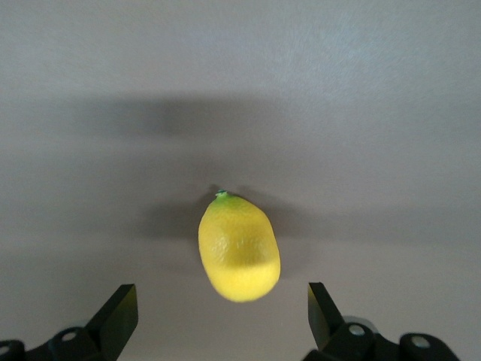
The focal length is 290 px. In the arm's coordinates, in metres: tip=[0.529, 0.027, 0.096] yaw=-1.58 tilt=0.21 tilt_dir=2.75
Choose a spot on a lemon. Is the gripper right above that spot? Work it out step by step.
Lemon: pixel (237, 244)
Spot straight below the gripper: (230, 248)
Error right in the picture ≈ 0.005 m
Error up in the picture ≈ 0.002 m
Picture right, in the arm's axes = (cos(yaw), sin(yaw)) = (cos(-1.58), sin(-1.58)) = (-0.009, -1.000)
Picture up, in the arm's axes = (-sin(yaw), cos(yaw)) = (1.000, -0.009)
Move = error right × picture right + error up × picture up = 0.005 × (-0.009, -1.000) + 0.002 × (1.000, -0.009) = (0.002, -0.005) m
New position = tip + move = (0.529, 0.027) + (0.002, -0.005) = (0.531, 0.022) m
Length of the move = √(0.002² + (-0.005)²) = 0.005 m
Lined up (within 0.02 m)? 0.005 < 0.02, so yes
